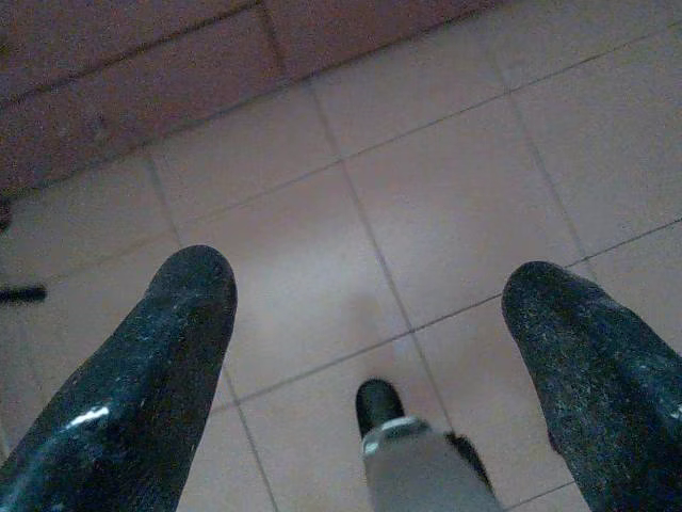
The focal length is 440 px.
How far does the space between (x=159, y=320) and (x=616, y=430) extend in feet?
0.238

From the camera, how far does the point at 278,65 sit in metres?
0.612

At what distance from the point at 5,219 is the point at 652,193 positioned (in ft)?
3.432

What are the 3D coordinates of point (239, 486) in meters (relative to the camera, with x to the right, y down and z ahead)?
(-0.165, 0.361, 0.664)

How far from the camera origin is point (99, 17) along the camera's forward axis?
411 millimetres

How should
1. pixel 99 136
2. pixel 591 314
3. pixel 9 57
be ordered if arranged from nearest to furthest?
1. pixel 591 314
2. pixel 9 57
3. pixel 99 136

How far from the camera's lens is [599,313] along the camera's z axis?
7.4 centimetres

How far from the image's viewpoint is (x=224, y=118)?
0.706 m

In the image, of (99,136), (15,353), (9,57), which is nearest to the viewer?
(9,57)

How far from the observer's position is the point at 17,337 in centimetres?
69.4

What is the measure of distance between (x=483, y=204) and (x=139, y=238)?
55.8 cm

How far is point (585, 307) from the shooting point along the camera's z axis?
0.077m

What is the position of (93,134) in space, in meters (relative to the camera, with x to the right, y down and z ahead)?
(-0.351, -0.166, 0.595)

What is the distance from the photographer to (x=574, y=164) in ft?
2.249

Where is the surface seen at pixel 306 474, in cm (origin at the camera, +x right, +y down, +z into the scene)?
(-6.1, 33.8, 66.0)

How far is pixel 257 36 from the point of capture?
1.759ft

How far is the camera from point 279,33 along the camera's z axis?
1.798 feet

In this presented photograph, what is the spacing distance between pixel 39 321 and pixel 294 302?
1.370 feet

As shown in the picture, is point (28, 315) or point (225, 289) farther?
point (28, 315)

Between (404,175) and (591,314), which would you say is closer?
(591,314)

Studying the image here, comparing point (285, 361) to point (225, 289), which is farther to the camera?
point (285, 361)

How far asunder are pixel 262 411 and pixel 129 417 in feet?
2.172

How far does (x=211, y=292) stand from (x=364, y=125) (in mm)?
658
